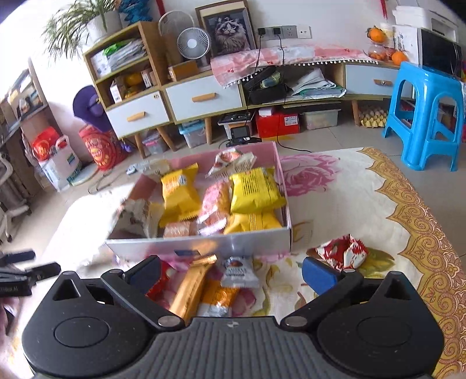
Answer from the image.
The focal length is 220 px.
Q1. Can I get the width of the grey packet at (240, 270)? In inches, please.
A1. roughly 1.3 inches

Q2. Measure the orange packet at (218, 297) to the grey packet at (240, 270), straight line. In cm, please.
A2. roughly 3.6 centimetres

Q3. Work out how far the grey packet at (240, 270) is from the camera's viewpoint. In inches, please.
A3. roughly 8.7 inches

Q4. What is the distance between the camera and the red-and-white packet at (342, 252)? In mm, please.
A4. roughly 209 millimetres

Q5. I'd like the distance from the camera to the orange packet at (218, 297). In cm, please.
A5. roughly 21.3 centimetres

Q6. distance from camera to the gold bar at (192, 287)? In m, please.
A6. roughly 0.218 metres

